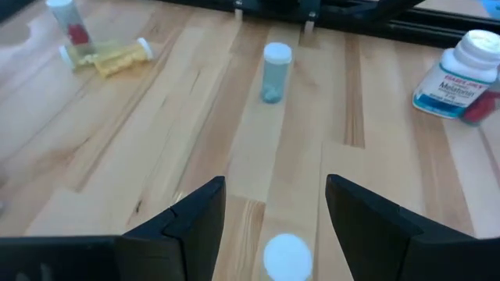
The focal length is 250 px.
estimated width of the blue bottle near <276, 50> (cm): 2.4
the blue bottle near <276, 50> major axis length (cm): 6.4
